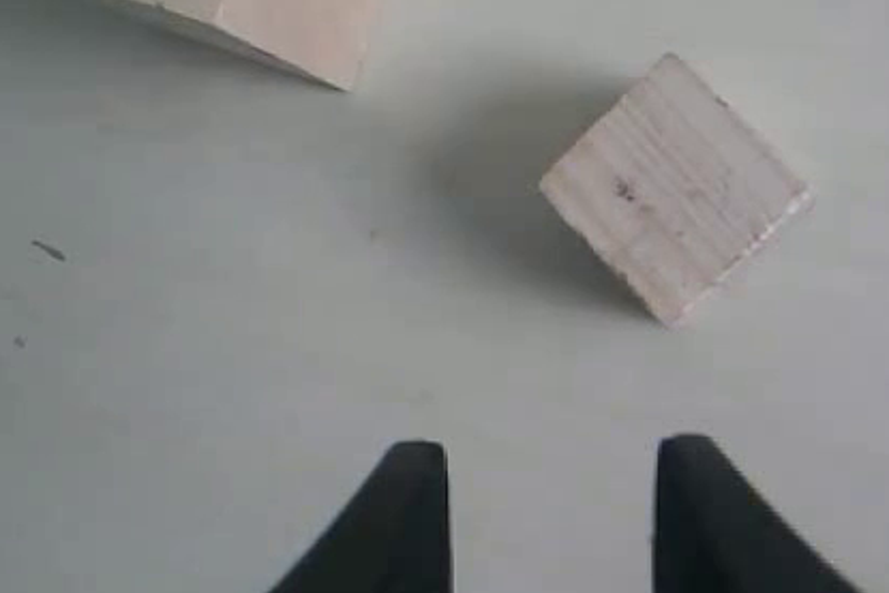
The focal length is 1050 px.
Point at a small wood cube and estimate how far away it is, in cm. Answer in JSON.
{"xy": [673, 189], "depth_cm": 26.3}
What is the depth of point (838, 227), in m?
0.301
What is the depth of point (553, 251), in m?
0.320
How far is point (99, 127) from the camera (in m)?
0.361
